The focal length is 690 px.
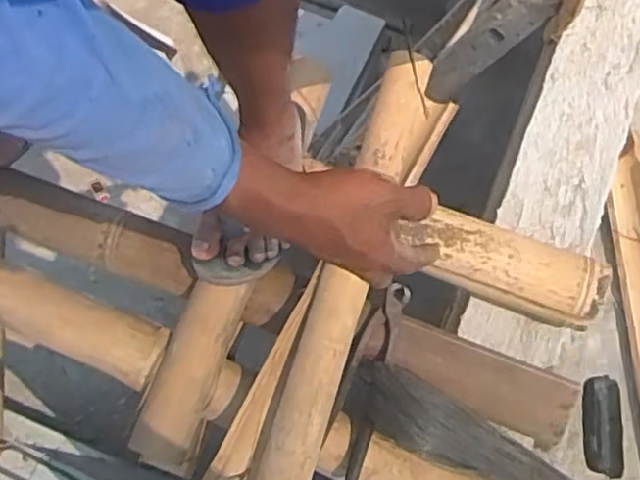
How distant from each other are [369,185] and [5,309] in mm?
550

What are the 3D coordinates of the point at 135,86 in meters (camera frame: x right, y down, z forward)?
(-0.089, -0.074, 0.335)

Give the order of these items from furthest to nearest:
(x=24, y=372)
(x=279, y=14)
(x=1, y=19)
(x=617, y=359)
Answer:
(x=24, y=372) > (x=617, y=359) > (x=279, y=14) > (x=1, y=19)

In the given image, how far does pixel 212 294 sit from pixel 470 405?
1.035ft

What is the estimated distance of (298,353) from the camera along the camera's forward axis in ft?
2.423

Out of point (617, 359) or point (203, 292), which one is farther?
point (617, 359)

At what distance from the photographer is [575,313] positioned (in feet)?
2.642

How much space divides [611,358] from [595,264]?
0.579 ft

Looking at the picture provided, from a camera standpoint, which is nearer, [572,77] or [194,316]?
[194,316]

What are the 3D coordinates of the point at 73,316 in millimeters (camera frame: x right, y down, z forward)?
(-285, 89, 800)

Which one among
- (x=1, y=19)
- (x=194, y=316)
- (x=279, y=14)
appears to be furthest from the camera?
(x=194, y=316)

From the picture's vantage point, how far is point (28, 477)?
1471 millimetres

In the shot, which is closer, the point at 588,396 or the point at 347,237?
the point at 347,237

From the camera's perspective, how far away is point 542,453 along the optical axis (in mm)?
840

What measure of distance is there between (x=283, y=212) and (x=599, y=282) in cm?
52.8

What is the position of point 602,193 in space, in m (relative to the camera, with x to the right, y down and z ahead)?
(0.382, -0.063, 0.934)

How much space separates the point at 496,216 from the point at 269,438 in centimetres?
42.5

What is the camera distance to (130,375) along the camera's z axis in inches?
30.58

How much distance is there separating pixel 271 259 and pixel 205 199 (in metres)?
0.397

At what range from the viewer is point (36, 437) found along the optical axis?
2.584 m

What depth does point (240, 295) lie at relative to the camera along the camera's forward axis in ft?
2.587

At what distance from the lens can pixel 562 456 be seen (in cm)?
85.2

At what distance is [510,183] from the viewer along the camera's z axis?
36.55 inches
